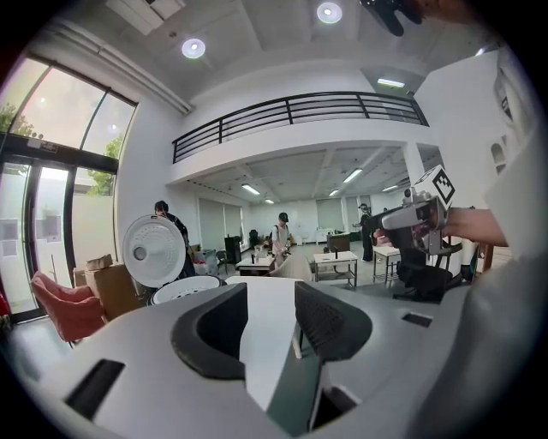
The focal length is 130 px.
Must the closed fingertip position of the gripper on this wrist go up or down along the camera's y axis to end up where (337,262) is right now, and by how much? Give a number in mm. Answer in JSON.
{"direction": "down", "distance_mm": 622}

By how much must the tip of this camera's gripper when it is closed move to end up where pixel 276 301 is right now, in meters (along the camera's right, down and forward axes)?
(0.023, 0.364, 0.486)

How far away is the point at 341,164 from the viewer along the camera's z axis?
10.158ft

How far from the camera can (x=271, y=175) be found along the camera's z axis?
3.444 m

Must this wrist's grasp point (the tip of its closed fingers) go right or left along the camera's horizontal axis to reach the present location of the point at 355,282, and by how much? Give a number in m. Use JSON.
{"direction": "right", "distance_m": 1.390}

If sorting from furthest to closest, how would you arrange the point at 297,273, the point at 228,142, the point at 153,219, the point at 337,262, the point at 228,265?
1. the point at 228,265
2. the point at 228,142
3. the point at 337,262
4. the point at 297,273
5. the point at 153,219

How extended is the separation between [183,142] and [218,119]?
1.122m

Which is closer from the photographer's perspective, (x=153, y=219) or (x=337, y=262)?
(x=153, y=219)

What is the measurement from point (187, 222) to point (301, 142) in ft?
11.175

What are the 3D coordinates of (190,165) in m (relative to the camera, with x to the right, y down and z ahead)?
(-1.691, -1.146, 2.389)

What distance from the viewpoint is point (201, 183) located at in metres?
3.681

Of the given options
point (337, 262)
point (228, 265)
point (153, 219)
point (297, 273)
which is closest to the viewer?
point (153, 219)

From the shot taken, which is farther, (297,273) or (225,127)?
(225,127)

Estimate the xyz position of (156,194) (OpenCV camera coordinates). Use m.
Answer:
(-2.590, -0.581, 2.360)

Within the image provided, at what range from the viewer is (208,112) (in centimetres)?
259.9

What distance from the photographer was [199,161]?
7.646 ft

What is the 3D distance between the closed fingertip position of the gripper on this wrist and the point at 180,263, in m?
0.537

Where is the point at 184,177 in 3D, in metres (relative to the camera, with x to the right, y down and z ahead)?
(-1.890, -0.925, 2.489)

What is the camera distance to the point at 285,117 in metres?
2.102

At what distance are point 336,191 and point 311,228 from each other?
5.610ft

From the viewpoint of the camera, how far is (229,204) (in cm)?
539.5

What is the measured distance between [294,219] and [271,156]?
10.704 feet

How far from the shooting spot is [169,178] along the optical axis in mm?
2555

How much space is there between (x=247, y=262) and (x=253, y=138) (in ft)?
7.207

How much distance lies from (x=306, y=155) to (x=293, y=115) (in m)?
0.876

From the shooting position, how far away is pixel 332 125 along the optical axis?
5.685 ft

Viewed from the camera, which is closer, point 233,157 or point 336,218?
point 233,157
